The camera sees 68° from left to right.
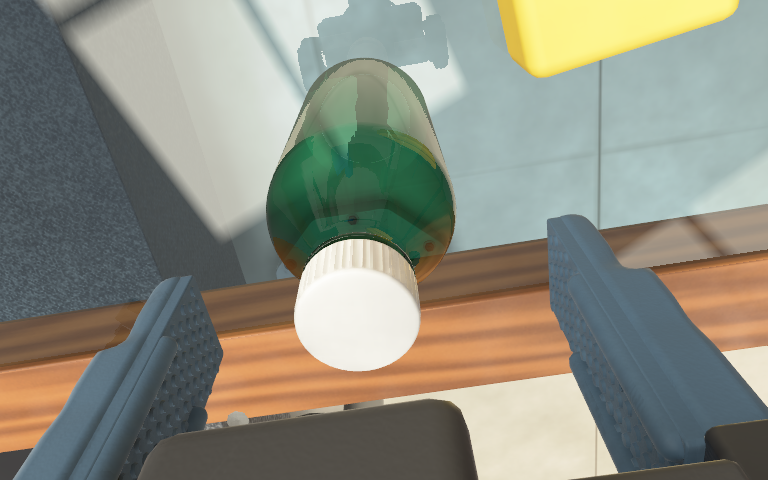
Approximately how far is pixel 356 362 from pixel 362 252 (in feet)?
0.10

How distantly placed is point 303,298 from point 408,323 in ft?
0.09

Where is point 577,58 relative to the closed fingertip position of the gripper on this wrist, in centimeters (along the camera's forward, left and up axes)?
(8.3, -8.4, 9.0)

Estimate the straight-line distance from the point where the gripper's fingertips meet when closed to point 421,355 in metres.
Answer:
0.22

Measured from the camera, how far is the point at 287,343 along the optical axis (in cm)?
36.4

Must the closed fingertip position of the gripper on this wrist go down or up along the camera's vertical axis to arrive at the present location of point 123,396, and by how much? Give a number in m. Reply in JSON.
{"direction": "down", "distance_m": 0.017}

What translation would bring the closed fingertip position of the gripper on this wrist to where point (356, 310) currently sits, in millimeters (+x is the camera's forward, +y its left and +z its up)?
(-17, 5, -4)

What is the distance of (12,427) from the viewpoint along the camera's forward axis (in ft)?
1.29

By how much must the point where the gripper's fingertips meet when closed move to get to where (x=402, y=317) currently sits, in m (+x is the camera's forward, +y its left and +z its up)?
(-0.016, -0.007, -0.006)

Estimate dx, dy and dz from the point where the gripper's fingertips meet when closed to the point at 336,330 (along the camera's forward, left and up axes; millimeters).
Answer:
(-14, 10, -9)

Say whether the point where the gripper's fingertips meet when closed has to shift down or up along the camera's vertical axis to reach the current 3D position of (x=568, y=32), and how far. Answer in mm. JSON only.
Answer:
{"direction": "up", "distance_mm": 99}

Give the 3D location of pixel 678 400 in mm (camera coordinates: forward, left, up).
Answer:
(89, -46, -25)

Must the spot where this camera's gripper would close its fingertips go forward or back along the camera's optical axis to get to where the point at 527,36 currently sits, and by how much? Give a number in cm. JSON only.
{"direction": "forward", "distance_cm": 8.0}

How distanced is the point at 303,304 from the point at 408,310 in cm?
2.6

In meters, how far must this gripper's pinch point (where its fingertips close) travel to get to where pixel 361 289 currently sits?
0.02

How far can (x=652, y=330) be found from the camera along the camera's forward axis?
0.338ft

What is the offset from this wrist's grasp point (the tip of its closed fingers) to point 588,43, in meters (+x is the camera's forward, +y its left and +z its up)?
(0.079, -0.087, 0.095)

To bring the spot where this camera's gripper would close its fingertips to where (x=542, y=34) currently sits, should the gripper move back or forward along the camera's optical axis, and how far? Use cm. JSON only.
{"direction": "forward", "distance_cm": 7.7}

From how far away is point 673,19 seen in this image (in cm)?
23.3

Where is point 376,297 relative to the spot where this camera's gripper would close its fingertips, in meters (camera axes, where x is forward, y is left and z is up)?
(-0.019, 0.000, 0.000)
